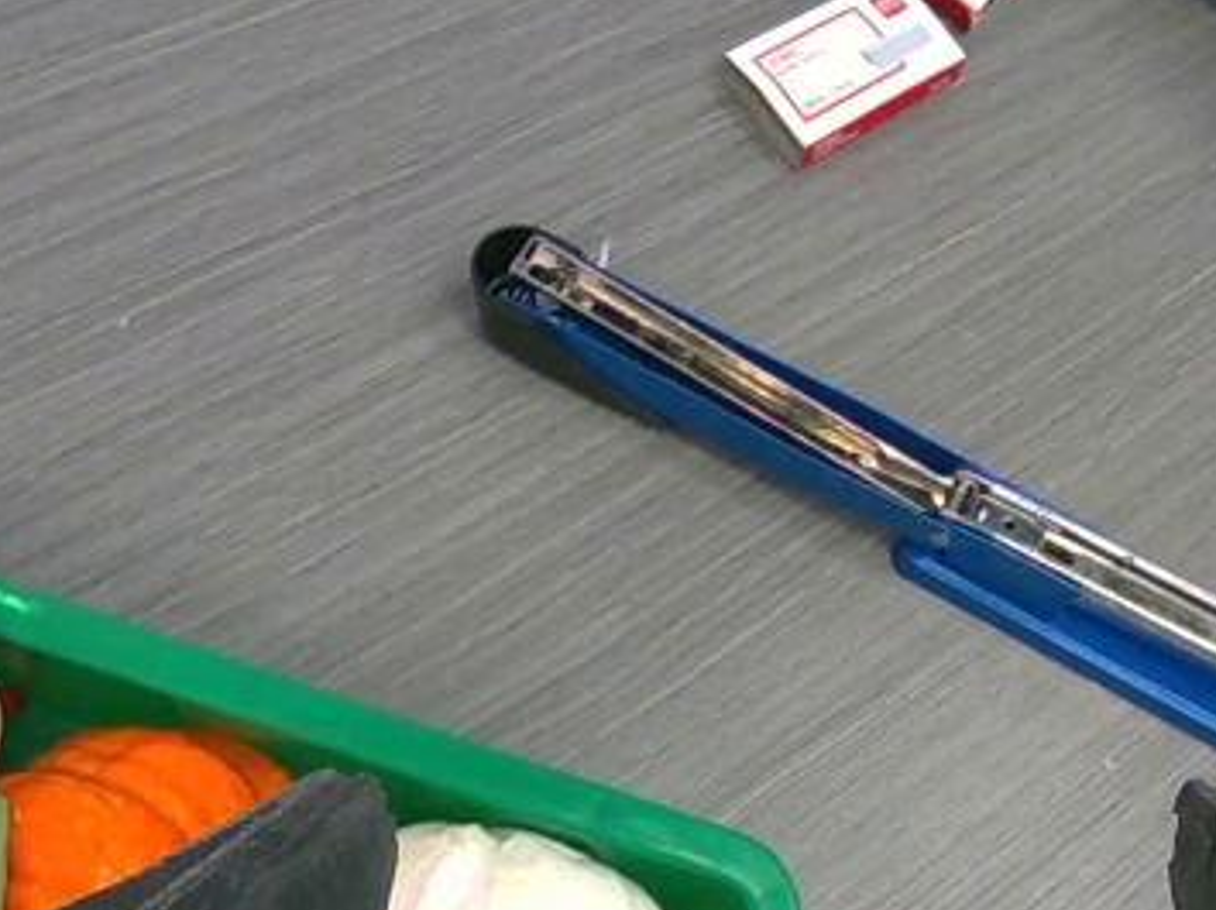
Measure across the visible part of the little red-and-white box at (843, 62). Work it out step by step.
Actual span ≈ 4.2 cm
Opposite edges: (814, 11), (879, 124)
Span in pixels = √((879 - 814)² + (124 - 11)²) = 130 px
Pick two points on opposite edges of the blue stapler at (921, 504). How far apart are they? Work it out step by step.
Actual span ≈ 3.4 cm
Opposite edges: (893, 558), (950, 452)
Span in pixels = √((950 - 893)² + (558 - 452)²) = 120 px
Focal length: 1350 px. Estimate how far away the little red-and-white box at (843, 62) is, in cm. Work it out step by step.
Distance = focal length × actual span / span in pixels = 1350 × 4.2 / 130 = 43.6 cm
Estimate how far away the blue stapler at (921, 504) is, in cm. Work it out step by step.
Distance = focal length × actual span / span in pixels = 1350 × 3.4 / 120 = 38.2 cm
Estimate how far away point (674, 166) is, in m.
0.404
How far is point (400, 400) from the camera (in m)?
0.363
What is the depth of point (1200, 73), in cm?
46.6
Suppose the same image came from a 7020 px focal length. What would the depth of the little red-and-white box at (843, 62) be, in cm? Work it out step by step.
Distance = focal length × actual span / span in pixels = 7020 × 4.2 / 130 = 226.8 cm
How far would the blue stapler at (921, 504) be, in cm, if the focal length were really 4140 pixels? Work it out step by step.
Distance = focal length × actual span / span in pixels = 4140 × 3.4 / 120 = 117.3 cm
